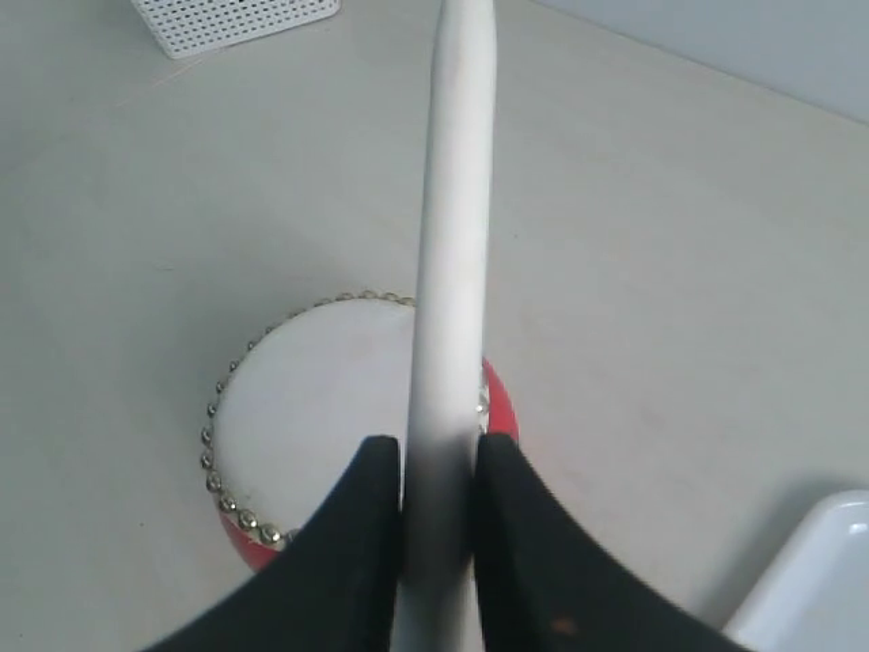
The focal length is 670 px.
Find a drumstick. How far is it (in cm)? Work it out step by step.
Position in the image: (451, 277)
Endpoints: (416, 323), (482, 327)
Apparent size = sqrt((482 - 416)**2 + (327 - 323)**2) = 66 px
True size ~ 1.1 cm
Distance from the camera = focal length * true size / apparent size = 670 * 1.1 / 66 = 11.2 cm
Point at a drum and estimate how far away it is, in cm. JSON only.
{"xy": [323, 383], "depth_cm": 28.9}
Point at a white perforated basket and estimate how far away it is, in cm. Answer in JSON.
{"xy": [188, 27], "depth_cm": 74.8}
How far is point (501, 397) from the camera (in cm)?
29.7
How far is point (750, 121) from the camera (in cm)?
52.2
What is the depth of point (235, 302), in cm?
49.2
